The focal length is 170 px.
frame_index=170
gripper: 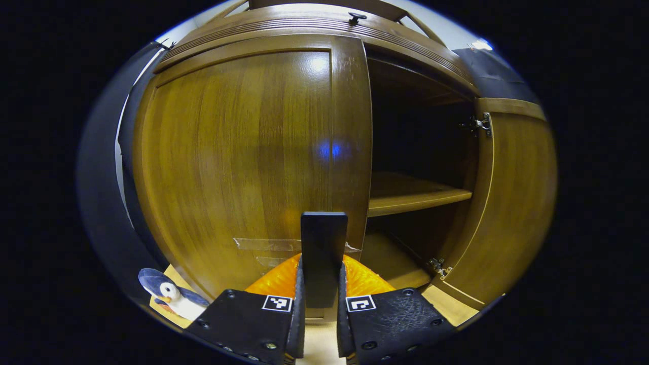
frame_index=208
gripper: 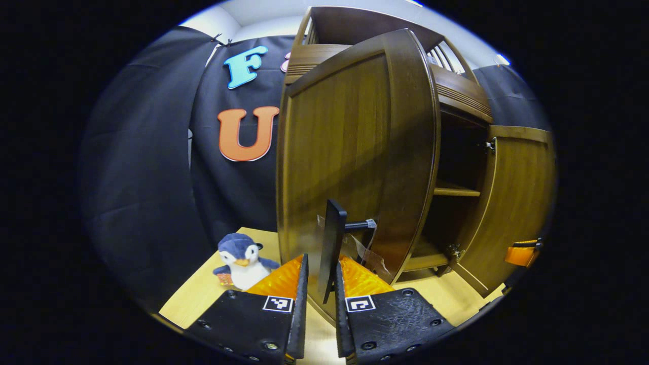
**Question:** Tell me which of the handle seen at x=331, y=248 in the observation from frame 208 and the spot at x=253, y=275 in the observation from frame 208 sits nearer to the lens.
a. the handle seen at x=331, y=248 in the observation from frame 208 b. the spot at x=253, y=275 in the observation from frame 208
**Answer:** a

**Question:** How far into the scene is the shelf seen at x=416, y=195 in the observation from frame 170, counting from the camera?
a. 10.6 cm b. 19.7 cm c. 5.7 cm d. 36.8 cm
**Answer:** b

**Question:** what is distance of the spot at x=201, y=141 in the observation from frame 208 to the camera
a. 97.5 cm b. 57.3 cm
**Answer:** b

